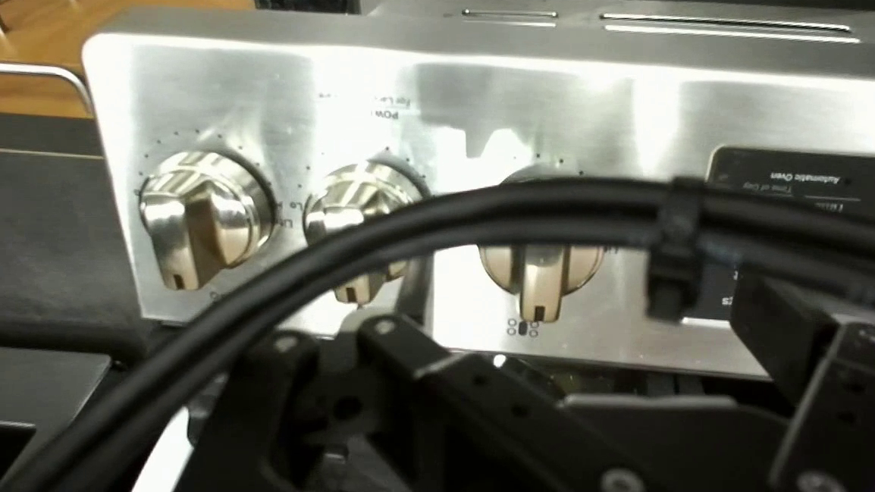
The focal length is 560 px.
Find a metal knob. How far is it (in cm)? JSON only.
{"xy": [207, 210], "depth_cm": 21.9}
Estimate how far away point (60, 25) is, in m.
0.537
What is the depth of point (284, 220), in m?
0.245
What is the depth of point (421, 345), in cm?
11.1
